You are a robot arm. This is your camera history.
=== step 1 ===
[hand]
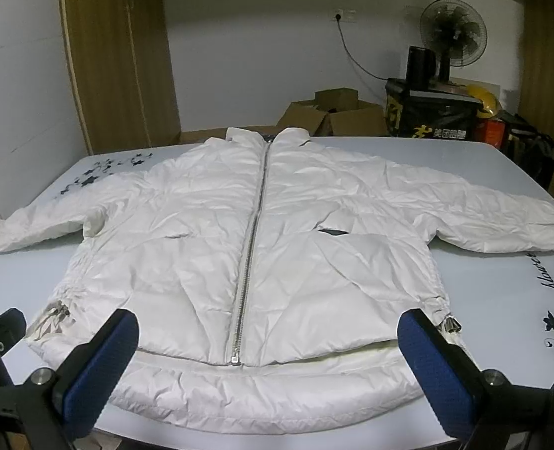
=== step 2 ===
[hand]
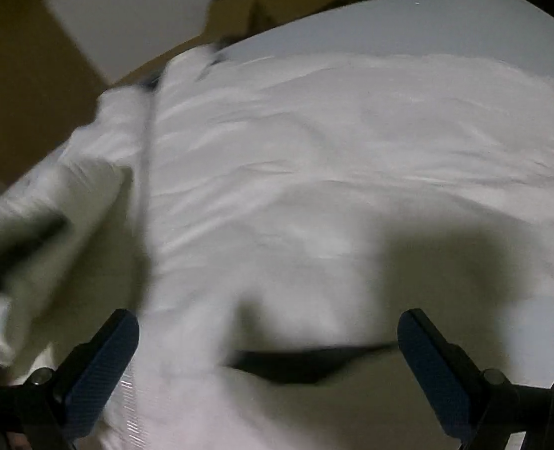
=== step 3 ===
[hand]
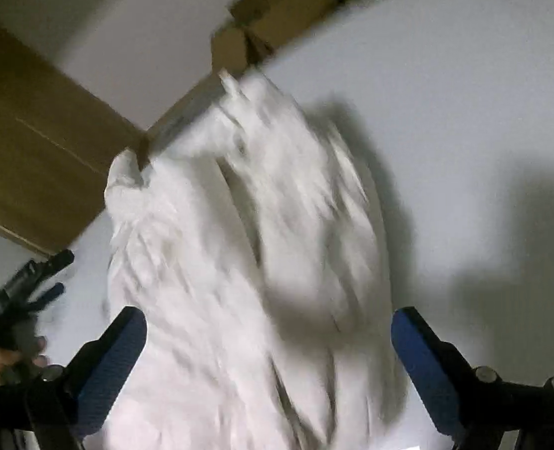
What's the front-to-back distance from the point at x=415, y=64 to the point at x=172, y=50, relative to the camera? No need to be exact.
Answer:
1.27 m
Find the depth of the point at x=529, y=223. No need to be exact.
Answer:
0.14 m
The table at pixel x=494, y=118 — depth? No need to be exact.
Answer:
0.17 m
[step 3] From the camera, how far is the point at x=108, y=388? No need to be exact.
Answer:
0.07 m
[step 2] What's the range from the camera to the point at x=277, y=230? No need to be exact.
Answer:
0.21 m
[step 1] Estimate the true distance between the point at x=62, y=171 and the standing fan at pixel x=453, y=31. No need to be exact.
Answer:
2.08 m
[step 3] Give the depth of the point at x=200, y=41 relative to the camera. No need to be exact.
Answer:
1.49 m
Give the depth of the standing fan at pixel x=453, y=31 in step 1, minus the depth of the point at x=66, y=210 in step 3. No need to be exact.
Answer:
0.22 m
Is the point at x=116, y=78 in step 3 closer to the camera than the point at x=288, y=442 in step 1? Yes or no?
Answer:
no
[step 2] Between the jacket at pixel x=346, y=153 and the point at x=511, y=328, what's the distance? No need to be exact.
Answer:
0.18 m
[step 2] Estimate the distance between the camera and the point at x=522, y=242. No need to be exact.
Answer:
0.14 m
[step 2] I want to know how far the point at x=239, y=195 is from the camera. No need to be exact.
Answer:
0.25 m
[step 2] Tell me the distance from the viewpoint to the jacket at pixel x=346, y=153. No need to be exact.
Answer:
0.24 m
